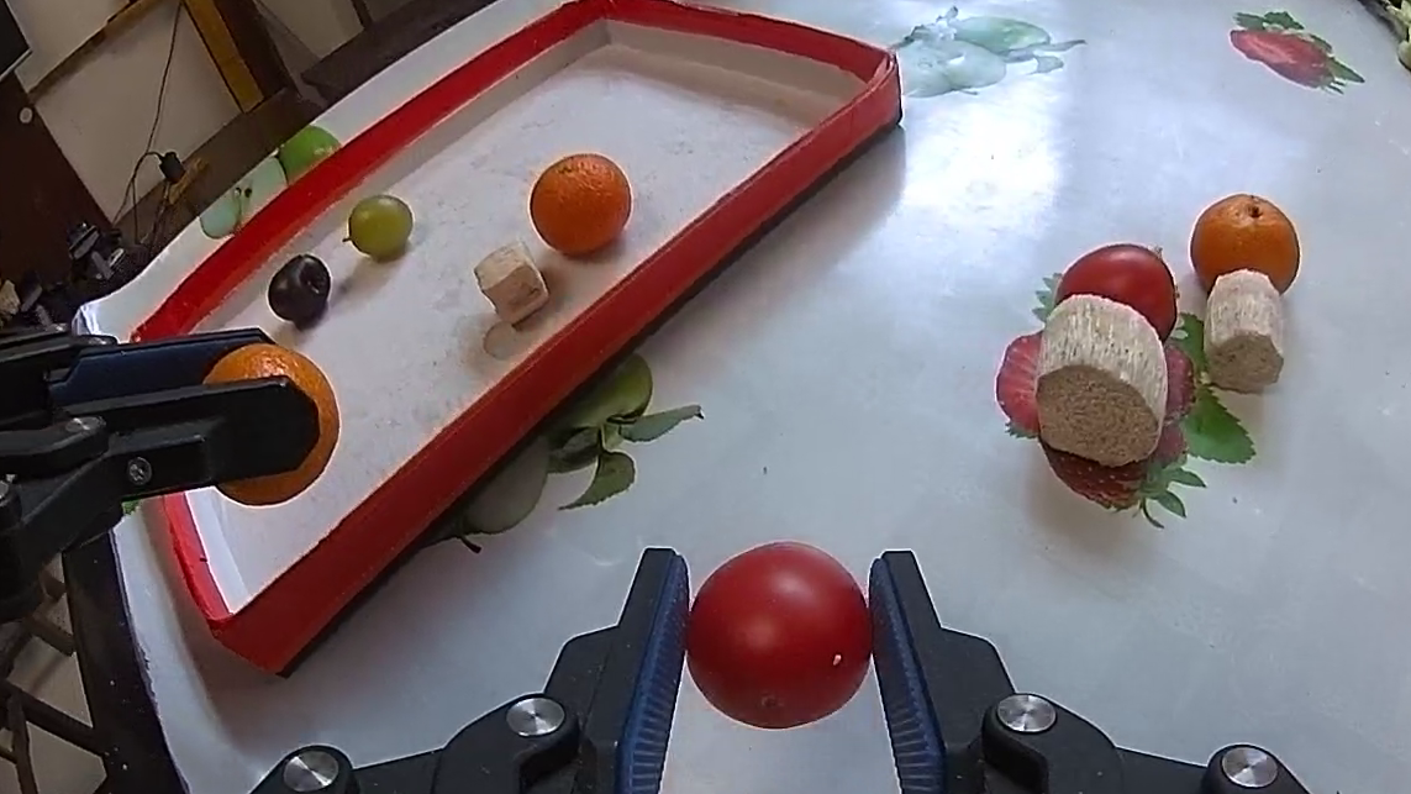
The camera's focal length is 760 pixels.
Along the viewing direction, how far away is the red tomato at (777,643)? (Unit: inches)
4.2
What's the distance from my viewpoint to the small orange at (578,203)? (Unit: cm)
24.6
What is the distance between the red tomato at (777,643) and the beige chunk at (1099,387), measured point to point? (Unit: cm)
10.4
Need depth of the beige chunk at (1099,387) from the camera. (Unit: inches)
6.6
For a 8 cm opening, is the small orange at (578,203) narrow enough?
Yes
